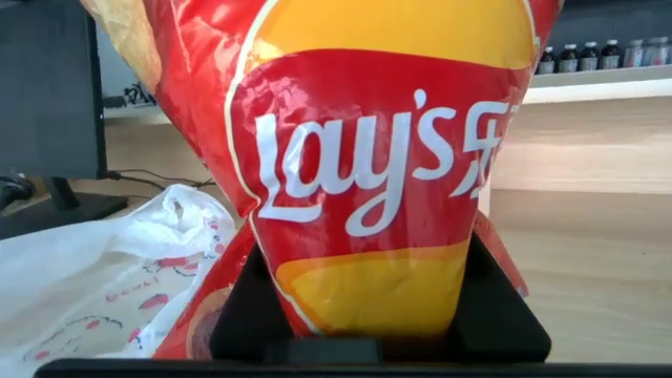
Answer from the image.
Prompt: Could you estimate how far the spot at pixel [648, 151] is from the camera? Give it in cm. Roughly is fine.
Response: 44

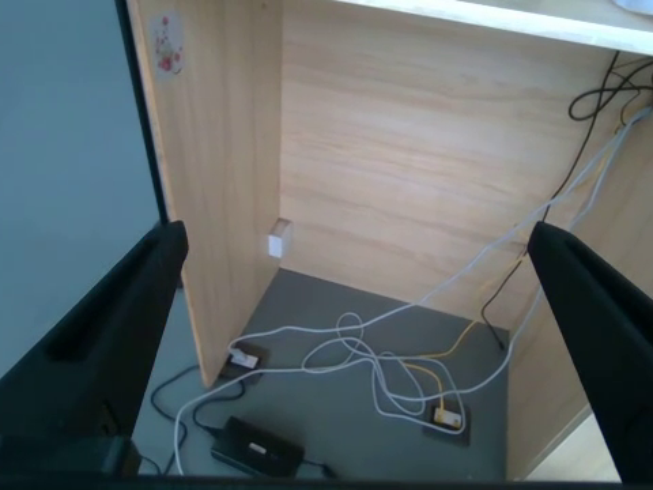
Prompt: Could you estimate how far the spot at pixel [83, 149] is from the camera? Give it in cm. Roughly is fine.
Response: 175

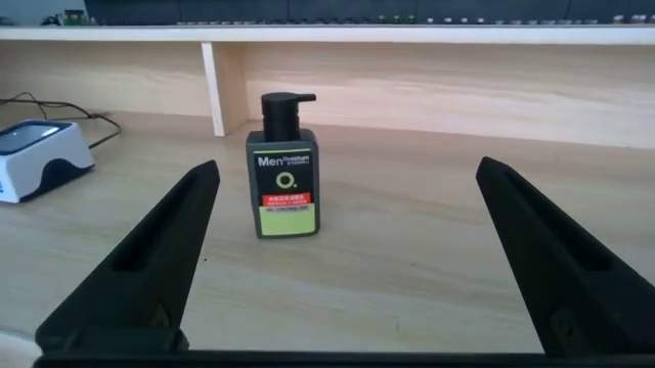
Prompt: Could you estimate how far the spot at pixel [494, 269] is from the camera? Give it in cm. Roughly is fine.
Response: 25

